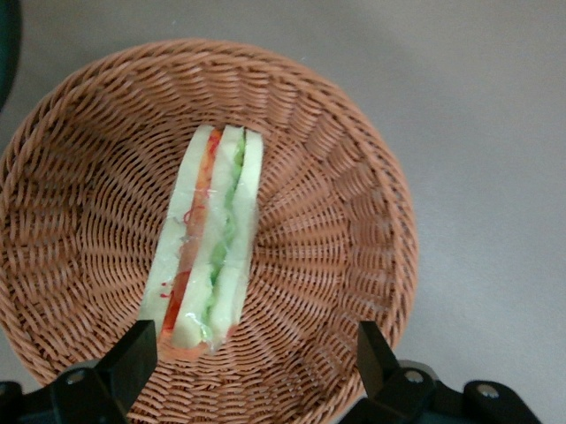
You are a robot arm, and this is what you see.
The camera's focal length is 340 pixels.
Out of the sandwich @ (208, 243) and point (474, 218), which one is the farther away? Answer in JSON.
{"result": "point (474, 218)"}

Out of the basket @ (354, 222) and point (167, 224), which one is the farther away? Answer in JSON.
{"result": "basket @ (354, 222)"}

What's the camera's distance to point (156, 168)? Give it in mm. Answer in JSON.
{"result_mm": 262}

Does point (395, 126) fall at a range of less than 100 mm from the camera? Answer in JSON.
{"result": false}

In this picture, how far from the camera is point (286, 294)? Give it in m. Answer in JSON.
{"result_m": 0.274}

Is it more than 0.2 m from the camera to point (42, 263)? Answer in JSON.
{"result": true}

